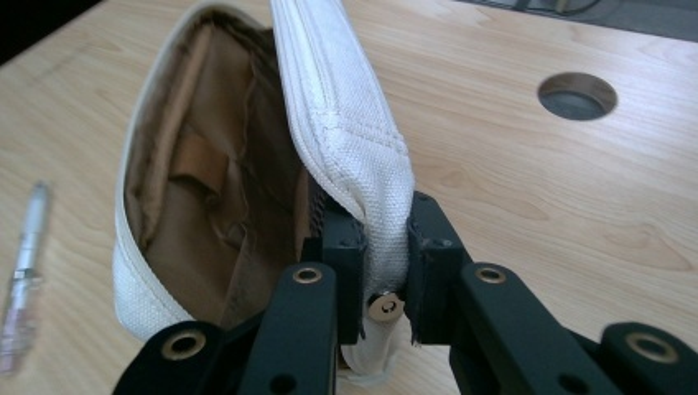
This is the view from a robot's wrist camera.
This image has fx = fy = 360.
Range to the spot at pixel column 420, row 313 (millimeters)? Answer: 80 millimeters
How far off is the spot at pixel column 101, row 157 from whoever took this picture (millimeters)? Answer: 294 millimeters
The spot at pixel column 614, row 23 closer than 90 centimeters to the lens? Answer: No
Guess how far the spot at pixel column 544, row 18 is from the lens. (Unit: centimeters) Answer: 30.1 centimeters
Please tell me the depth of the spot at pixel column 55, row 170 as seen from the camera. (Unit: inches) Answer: 11.6 inches
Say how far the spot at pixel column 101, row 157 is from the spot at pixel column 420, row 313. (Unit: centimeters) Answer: 31.2 centimeters
